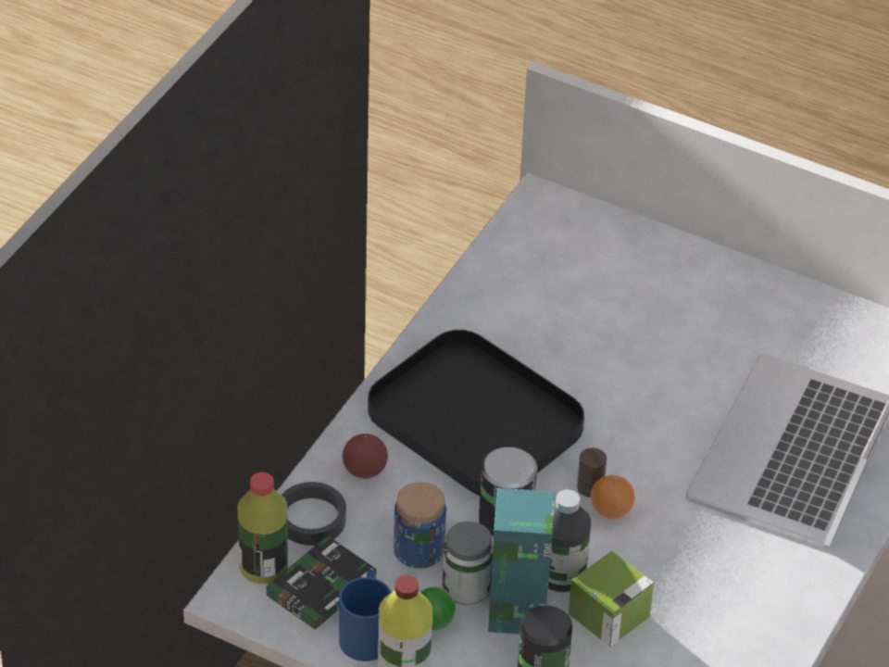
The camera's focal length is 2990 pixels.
Okay, the mug located at (361,616) versus the spot at (379,337): which one's closer to the camera?
The mug located at (361,616)

whats closer to the camera the box located at (610,598) or the spot at (581,33)
The box located at (610,598)

the depth at the tray located at (472,407)? I need it in meters. Round it.
4.2 m

Could you check if the spot at (446,464) is closer to the camera than 10 m? True or false?
True

